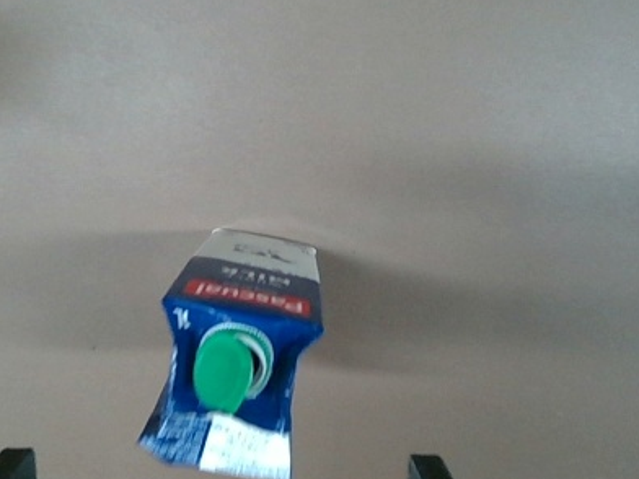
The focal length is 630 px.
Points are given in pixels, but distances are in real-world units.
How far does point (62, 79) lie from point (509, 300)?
1.168 feet

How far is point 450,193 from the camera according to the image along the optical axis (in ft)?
1.496

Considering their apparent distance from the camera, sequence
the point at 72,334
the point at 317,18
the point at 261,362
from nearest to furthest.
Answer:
the point at 261,362, the point at 317,18, the point at 72,334

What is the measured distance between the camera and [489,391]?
19.06 inches

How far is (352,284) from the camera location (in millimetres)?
464

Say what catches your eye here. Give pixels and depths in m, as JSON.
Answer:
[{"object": "milk", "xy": [233, 355], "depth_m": 0.253}]

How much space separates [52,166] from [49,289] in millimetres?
91

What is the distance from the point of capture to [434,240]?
1.514ft

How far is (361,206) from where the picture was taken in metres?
0.454

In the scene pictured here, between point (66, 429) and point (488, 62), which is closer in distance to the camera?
point (488, 62)

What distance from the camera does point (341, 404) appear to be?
1.578 feet

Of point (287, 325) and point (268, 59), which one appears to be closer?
point (287, 325)

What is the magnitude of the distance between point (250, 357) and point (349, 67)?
251 mm

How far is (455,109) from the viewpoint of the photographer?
0.446 meters

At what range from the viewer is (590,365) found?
19.05 inches

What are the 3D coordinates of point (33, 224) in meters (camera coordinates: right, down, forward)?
(-0.209, -0.011, 0.445)

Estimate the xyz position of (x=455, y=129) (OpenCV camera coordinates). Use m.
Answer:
(0.093, -0.076, 0.448)

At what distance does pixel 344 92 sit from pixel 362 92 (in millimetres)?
12
